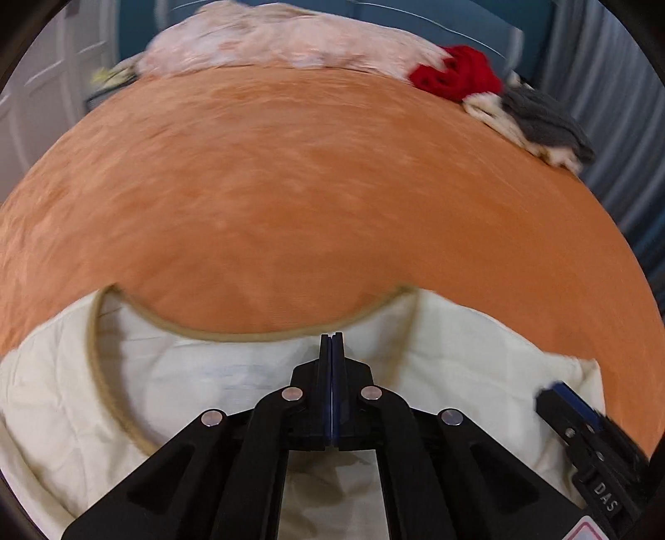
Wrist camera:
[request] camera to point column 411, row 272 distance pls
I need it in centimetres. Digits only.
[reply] 17.0
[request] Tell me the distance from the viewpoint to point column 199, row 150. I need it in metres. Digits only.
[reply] 0.226
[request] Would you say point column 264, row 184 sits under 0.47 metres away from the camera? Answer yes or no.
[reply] Yes.
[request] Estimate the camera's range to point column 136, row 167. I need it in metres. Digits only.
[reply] 0.200
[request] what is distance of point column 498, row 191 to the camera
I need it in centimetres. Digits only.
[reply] 27.4
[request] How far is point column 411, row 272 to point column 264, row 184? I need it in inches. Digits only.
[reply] 5.4
